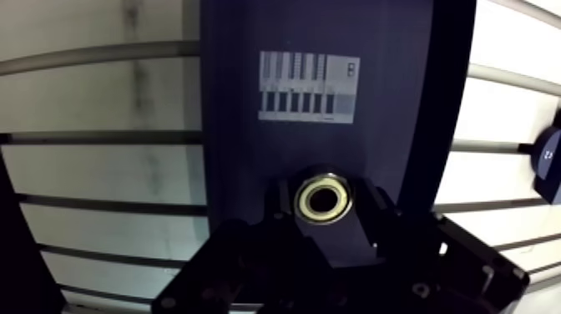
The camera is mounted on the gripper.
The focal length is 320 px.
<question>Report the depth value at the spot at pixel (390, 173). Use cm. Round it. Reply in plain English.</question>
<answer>Around 18 centimetres.</answer>
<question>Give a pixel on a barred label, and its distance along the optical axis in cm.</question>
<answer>(309, 86), 16 centimetres</answer>
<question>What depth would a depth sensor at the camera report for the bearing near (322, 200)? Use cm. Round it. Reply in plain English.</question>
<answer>Estimated at 18 centimetres.</answer>
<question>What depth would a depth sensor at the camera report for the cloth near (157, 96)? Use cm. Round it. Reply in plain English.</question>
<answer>I can't spot any cloth.</answer>
